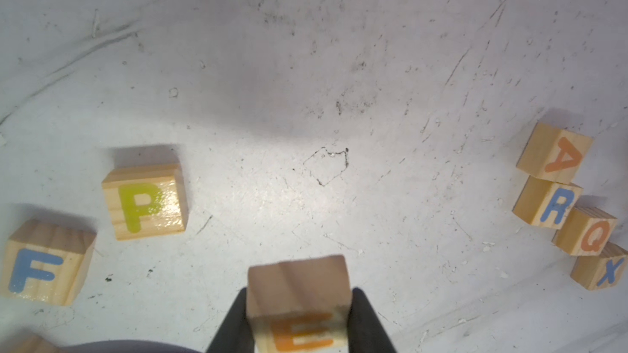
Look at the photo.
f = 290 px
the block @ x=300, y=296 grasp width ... 3 centimetres.
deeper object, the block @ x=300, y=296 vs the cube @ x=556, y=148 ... The cube.
